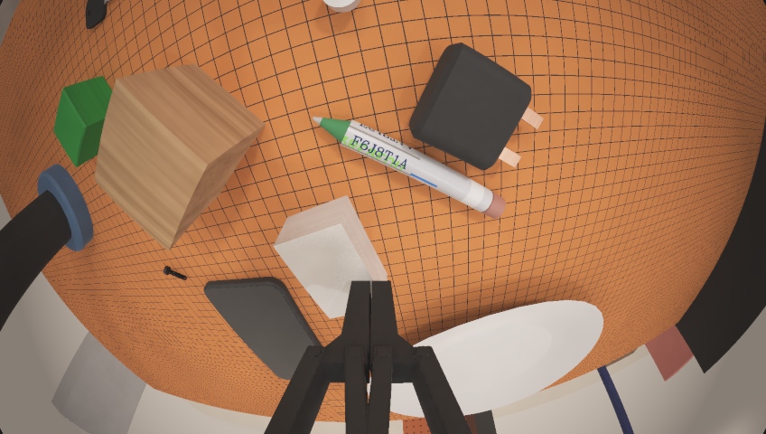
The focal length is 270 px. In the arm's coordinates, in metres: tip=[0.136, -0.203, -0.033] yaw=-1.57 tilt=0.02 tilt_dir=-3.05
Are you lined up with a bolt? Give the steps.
Bolt: pixel (170, 270)
Going straight down, the gripper lands at: (372, 284)
Offset right in the picture: about -0.167 m
Offset up in the picture: about -0.022 m (as if seen from straight overhead; perspective puts the point's pixel above the landing spot)
Picture right, in the arm's axes = (cos(yaw), sin(yaw)) = (cos(-1.57), sin(-1.57)) = (0.001, -1.000)
Picture up, in the arm's axes = (-sin(yaw), cos(yaw)) = (1.000, 0.001)
Move = offset right * picture right + offset up * picture up = -0.167 * (0.001, -1.000) + (-0.022) * (1.000, 0.001) = (-0.022, 0.167) m
Target = tip + move = (0.136, -0.203) + (-0.022, 0.167) = (0.114, -0.036) m
Distance to move = sqrt((-0.022)^2 + 0.167^2) = 0.168 m
Lined up (within 0.02 m)? 0.168 >= 0.02, so no
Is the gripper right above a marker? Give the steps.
Marker: pixel (414, 165)
Going straight down, the gripper lands at: (372, 284)
Offset right in the picture: about 0.020 m
Offset up in the picture: about 0.060 m
Picture right, in the arm's axes = (cos(yaw), sin(yaw)) = (cos(-1.57), sin(-1.57)) = (0.001, -1.000)
Picture up, in the arm's axes = (-sin(yaw), cos(yaw)) = (1.000, 0.001)
Move = offset right * picture right + offset up * picture up = 0.020 * (0.001, -1.000) + 0.060 * (1.000, 0.001) = (0.060, -0.020) m
Target = tip + move = (0.136, -0.203) + (0.060, -0.020) = (0.196, -0.223) m
Distance to move = sqrt(0.060^2 + (-0.020)^2) = 0.063 m
Lined up (within 0.02 m)? 0.063 >= 0.02, so no
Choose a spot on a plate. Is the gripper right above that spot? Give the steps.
Plate: pixel (508, 354)
Going straight down, the gripper lands at: (372, 284)
Offset right in the picture: about 0.135 m
Offset up in the picture: about -0.143 m
Picture right, in the arm's axes = (cos(yaw), sin(yaw)) = (cos(-1.57), sin(-1.57)) = (0.001, -1.000)
Picture up, in the arm's axes = (-sin(yaw), cos(yaw)) = (1.000, 0.001)
Move = offset right * picture right + offset up * picture up = 0.135 * (0.001, -1.000) + (-0.143) * (1.000, 0.001) = (-0.143, -0.135) m
Target = tip + move = (0.136, -0.203) + (-0.143, -0.135) = (-0.007, -0.338) m
Distance to move = sqrt((-0.143)^2 + (-0.135)^2) = 0.197 m
Lined up (within 0.02 m)? 0.197 >= 0.02, so no
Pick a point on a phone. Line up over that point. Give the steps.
Phone: pixel (265, 320)
Going straight down, the gripper lands at: (372, 284)
Offset right in the picture: about -0.088 m
Offset up in the picture: about -0.066 m
Picture right, in the arm's axes = (cos(yaw), sin(yaw)) = (cos(-1.57), sin(-1.57)) = (0.001, -1.000)
Picture up, in the arm's axes = (-sin(yaw), cos(yaw)) = (1.000, 0.001)
Move = offset right * picture right + offset up * picture up = -0.088 * (0.001, -1.000) + (-0.066) * (1.000, 0.001) = (-0.066, 0.088) m
Target = tip + move = (0.136, -0.203) + (-0.066, 0.088) = (0.070, -0.115) m
Distance to move = sqrt((-0.066)^2 + 0.088^2) = 0.110 m
Lined up before moving (within 0.02 m)? 0.110 >= 0.02, so no
